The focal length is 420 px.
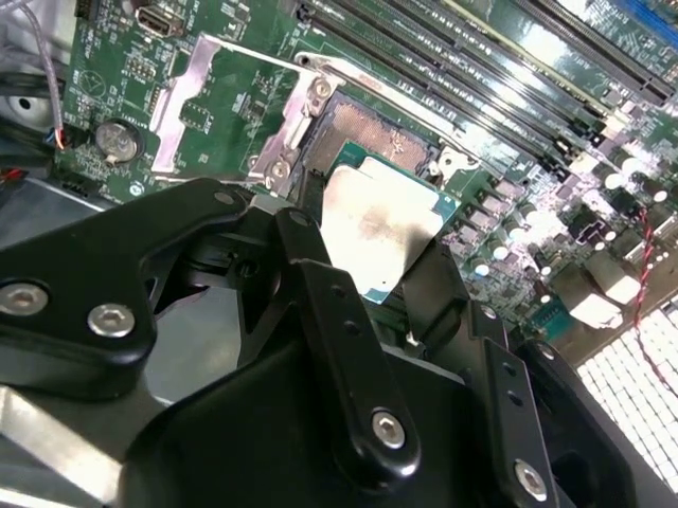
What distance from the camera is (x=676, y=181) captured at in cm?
21.1

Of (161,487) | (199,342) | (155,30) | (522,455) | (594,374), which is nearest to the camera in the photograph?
(161,487)

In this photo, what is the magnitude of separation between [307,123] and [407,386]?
5.82 inches

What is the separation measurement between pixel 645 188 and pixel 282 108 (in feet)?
0.618

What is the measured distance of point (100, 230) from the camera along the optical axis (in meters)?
0.076

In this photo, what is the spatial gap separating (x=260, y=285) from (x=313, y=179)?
48 millimetres

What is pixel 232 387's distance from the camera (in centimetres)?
6.4

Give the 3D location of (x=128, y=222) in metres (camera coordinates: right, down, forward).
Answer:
(-0.041, -0.006, 0.081)

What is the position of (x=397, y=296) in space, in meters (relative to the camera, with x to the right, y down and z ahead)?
(0.037, 0.028, 0.261)

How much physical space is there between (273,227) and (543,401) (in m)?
0.081

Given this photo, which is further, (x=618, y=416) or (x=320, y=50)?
(x=618, y=416)

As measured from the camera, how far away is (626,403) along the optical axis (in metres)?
0.207

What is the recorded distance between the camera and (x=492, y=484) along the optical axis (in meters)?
0.065

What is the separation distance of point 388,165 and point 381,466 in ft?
0.330

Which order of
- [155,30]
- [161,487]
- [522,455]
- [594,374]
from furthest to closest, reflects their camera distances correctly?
1. [594,374]
2. [155,30]
3. [522,455]
4. [161,487]

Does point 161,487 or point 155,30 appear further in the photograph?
point 155,30

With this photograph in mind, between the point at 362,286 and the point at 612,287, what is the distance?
147 mm

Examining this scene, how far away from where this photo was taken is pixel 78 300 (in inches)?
2.44

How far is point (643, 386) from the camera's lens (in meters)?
0.203

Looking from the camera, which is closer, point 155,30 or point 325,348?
point 325,348

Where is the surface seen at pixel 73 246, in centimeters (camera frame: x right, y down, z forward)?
(-4.5, -0.1, 7.0)

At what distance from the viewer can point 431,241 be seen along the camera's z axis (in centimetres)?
15.0

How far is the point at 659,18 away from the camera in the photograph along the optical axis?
0.172 m
